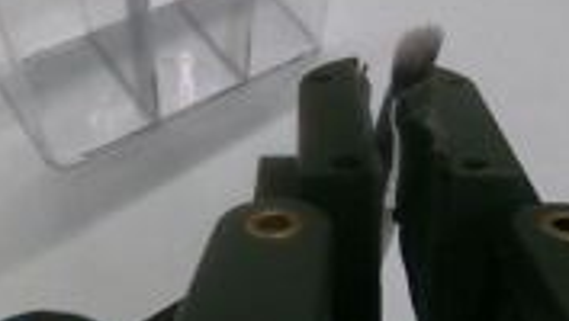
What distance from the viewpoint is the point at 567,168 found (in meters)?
0.289

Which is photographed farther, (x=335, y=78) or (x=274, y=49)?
(x=274, y=49)

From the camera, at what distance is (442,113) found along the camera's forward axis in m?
0.100

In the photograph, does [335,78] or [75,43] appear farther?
[75,43]

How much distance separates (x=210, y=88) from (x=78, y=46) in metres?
0.070

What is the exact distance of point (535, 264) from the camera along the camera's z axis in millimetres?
71

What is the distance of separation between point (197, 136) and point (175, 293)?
0.069 metres

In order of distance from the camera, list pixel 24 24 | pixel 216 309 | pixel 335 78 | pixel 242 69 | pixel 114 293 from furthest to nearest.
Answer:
pixel 242 69 > pixel 114 293 > pixel 24 24 > pixel 335 78 > pixel 216 309

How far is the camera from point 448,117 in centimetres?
9.9

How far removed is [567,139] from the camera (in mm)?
299

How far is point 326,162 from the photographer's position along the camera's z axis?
93mm

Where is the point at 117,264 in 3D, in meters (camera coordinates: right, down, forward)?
(-0.058, 0.037, 0.247)

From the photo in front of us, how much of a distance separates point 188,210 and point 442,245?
184 mm

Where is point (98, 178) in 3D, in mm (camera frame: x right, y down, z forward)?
(-69, 7, 267)

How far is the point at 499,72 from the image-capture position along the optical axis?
318 mm

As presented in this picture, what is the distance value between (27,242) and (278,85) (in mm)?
118

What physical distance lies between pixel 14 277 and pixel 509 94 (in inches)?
8.52

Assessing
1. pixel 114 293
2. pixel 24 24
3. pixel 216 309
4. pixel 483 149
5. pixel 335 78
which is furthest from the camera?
pixel 114 293

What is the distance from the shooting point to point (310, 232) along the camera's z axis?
79mm

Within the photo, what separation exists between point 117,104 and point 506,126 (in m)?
0.162

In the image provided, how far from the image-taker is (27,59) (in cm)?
21.9

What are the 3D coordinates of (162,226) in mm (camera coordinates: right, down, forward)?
(-44, 24, 257)
